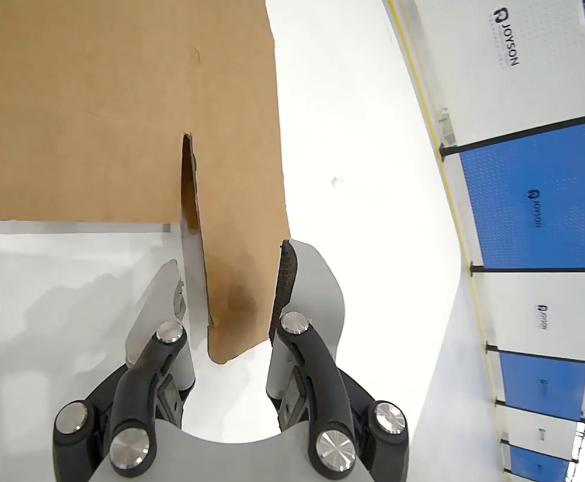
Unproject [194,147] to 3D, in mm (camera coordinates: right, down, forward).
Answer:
(-47, -42, 125)

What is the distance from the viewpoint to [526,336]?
3.603 meters

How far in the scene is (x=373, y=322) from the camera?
0.854ft

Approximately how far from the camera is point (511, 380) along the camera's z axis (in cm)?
411.0

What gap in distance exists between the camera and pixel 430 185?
392mm

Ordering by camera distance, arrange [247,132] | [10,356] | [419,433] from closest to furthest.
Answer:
1. [10,356]
2. [247,132]
3. [419,433]

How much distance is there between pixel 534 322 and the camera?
3.450m

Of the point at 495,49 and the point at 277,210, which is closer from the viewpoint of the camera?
the point at 277,210

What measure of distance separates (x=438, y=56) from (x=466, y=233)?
1732 mm

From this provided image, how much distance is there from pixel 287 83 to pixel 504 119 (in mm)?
2898

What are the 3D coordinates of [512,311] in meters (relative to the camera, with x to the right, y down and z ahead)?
(2.516, 0.832, 3.509)

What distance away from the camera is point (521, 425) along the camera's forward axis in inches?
175.18

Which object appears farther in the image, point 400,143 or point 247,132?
point 400,143

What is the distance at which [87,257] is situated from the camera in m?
0.099

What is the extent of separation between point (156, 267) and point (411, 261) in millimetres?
285

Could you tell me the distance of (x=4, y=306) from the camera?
0.078 meters

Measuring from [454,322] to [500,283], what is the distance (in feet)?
3.204

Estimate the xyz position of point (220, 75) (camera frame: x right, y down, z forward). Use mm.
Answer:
(-39, -84, 143)

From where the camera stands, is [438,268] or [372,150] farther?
[438,268]

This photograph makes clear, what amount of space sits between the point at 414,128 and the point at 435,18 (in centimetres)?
256.5

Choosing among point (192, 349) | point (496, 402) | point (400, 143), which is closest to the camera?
point (192, 349)

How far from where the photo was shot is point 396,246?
0.306 meters

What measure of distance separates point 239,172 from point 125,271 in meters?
0.075
